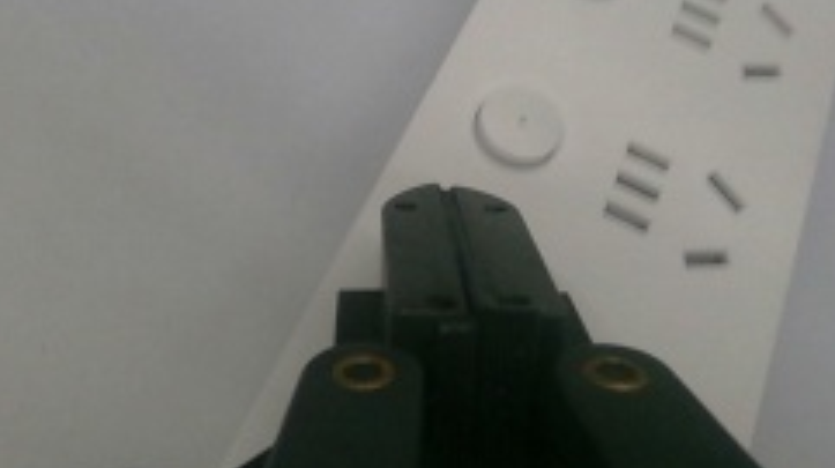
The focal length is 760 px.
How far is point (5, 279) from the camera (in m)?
0.138
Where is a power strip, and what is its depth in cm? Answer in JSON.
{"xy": [621, 109], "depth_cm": 13.6}
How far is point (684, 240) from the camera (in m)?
0.126
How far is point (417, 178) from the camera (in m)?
0.119
